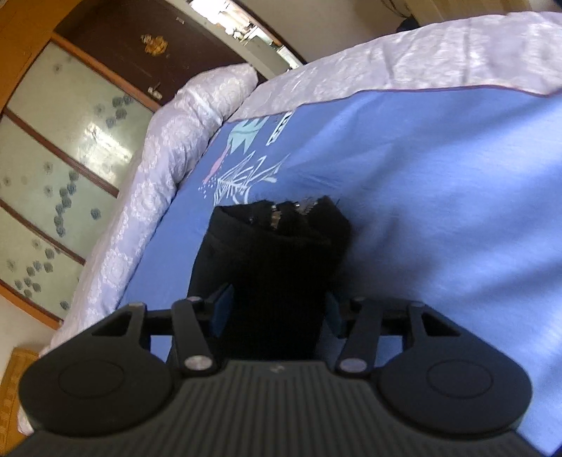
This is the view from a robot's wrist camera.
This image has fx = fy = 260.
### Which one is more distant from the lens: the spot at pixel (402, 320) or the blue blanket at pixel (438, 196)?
It would be the blue blanket at pixel (438, 196).

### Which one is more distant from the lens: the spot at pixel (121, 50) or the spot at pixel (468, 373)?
It would be the spot at pixel (121, 50).

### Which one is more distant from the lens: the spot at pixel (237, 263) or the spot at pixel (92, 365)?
It would be the spot at pixel (237, 263).

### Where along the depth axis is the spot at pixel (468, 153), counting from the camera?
Roughly 12.3 cm from the viewpoint.

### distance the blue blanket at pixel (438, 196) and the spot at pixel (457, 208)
About 1.5 cm.

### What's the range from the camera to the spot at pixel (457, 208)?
Depth: 11.5 cm.

